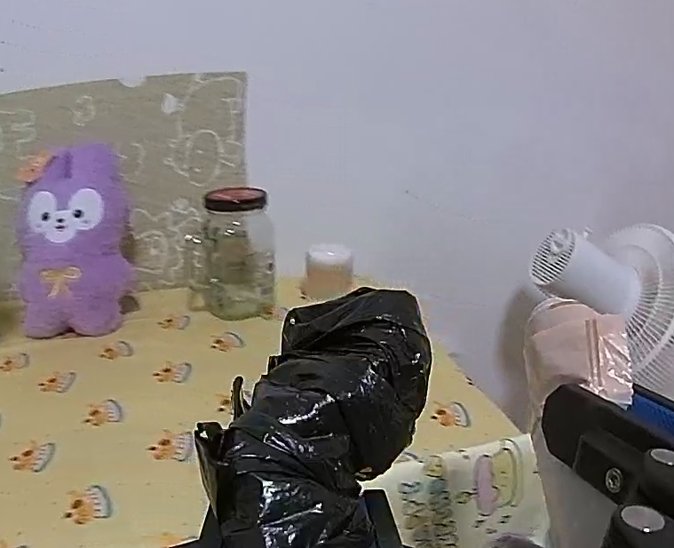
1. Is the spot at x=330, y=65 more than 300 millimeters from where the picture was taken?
Yep.
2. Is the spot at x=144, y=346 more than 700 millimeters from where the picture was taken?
Nope.
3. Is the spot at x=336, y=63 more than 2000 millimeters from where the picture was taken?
Nope.
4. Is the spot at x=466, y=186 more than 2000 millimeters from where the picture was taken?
Nope.
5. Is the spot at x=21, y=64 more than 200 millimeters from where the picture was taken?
Yep.
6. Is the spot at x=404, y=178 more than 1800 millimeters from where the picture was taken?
Nope.
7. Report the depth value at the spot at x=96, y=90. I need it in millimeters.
Roughly 597 millimeters from the viewpoint.
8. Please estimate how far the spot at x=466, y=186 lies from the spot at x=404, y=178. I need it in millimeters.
approx 105 millimeters
